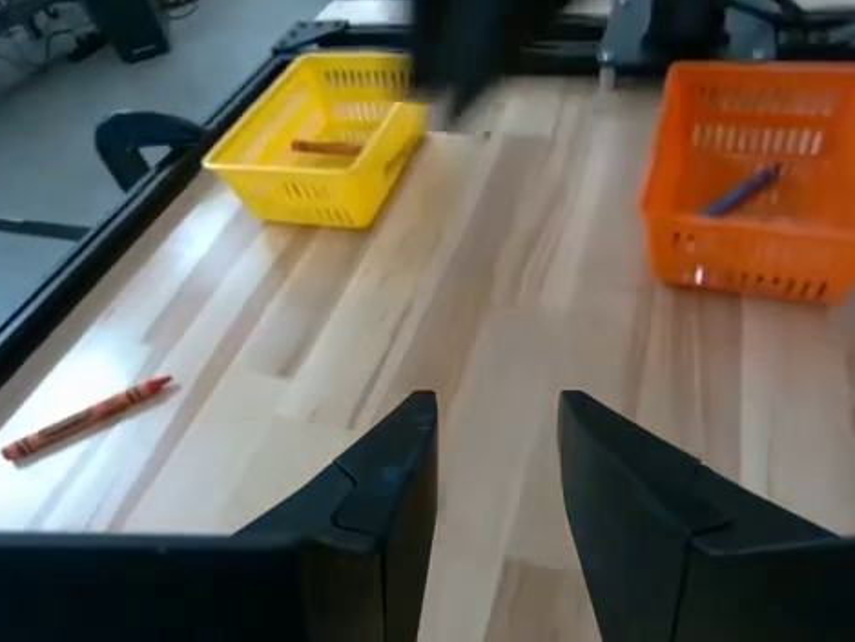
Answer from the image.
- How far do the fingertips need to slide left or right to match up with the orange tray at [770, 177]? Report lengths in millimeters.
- I'd say 185 millimeters to the right.
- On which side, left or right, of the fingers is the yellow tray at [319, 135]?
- Left, judging by the image.
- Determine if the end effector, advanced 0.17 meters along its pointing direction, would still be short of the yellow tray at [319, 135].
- yes
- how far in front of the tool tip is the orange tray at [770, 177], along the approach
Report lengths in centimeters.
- Still 27.1 centimeters.
